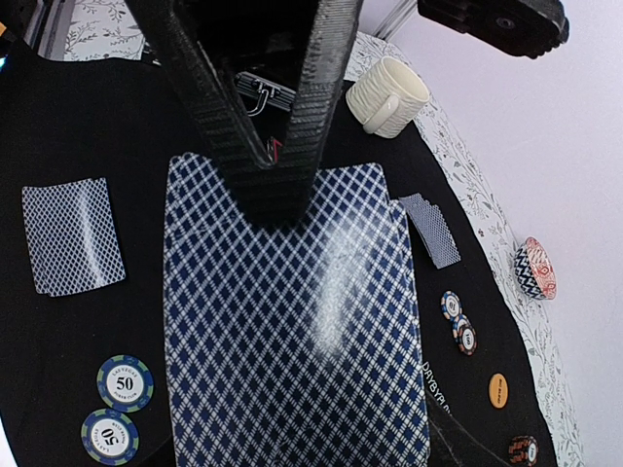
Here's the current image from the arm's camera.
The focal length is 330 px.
Query: Depth of the point at (x=295, y=312) from the viewer, in centimeters?
Result: 7.6 centimeters
Query: Let me know the depth of the point at (x=282, y=263). (in centimeters)
Result: 8.0 centimeters
Query: Depth-wise, the point at (x=527, y=360) or the point at (x=303, y=371): which comes first?
Result: The point at (x=303, y=371)
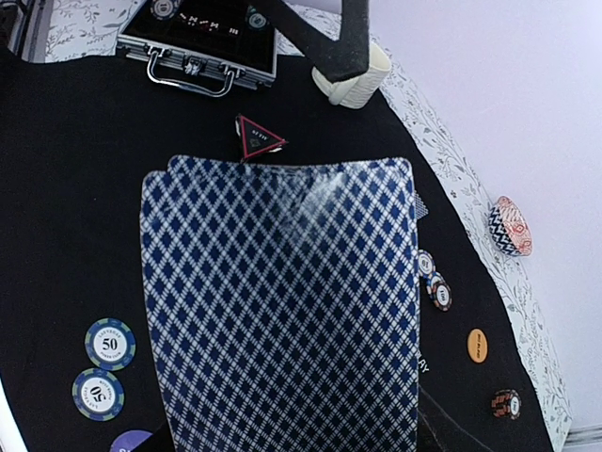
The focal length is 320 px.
Query: Depth of the point at (x=446, y=308) from the viewer, in centimeters?
Result: 37.3 centimeters
Query: Let me know the depth of the point at (x=377, y=385). (in centimeters)
Result: 6.5 centimeters
Query: Depth-wise, the point at (x=374, y=100) or the point at (x=349, y=143): which comes first?
Result: The point at (x=349, y=143)
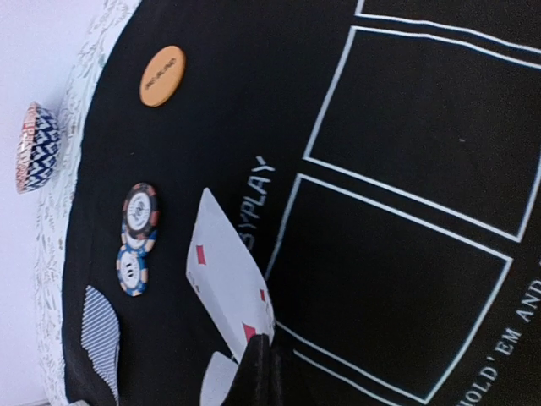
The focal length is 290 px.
Query: Depth of the point at (x=345, y=342) from the viewer, in centimeters?
Result: 11.0 centimeters
Query: Let me know the depth of the point at (x=182, y=147). (in centimeters)
Result: 17.0 centimeters
Query: Depth-wise, the point at (x=422, y=255) or the point at (x=310, y=199): which comes first?
Result: The point at (x=422, y=255)
